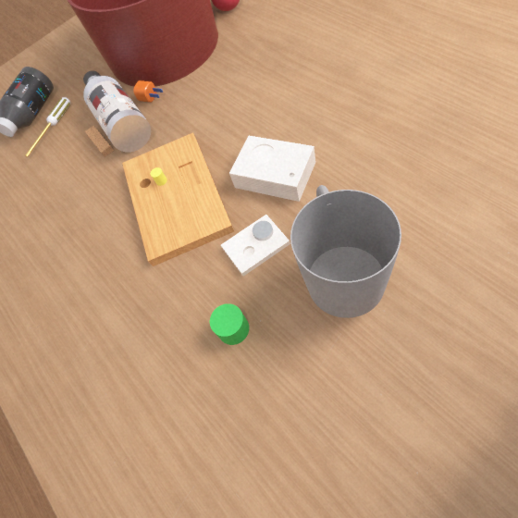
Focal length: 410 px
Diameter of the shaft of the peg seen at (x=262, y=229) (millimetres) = 25
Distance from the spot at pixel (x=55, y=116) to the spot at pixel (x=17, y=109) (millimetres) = 57
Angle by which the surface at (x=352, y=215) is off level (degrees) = 87
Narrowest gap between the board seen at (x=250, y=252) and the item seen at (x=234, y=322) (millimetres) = 48
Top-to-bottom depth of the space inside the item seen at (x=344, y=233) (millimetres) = 100
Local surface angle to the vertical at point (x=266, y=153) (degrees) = 89
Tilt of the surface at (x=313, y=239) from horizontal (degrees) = 86
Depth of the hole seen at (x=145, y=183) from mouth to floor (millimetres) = 13
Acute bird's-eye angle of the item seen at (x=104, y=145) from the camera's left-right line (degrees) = 53
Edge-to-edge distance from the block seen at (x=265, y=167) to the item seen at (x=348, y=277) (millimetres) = 49
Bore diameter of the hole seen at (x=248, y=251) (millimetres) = 15
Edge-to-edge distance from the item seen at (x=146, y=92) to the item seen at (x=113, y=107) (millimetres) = 13
